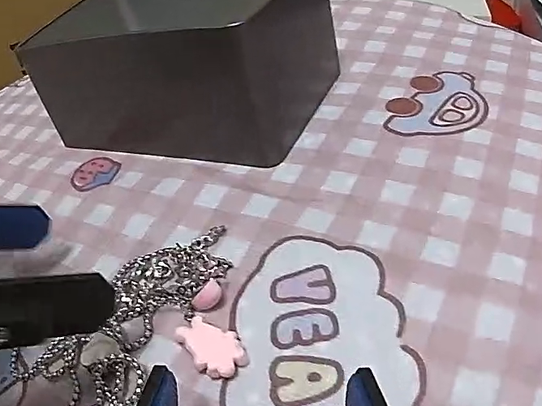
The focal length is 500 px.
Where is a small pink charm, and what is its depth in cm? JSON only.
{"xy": [217, 351], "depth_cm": 15.2}
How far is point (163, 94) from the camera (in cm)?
20.8
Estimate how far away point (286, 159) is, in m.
0.217
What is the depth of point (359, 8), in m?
0.310
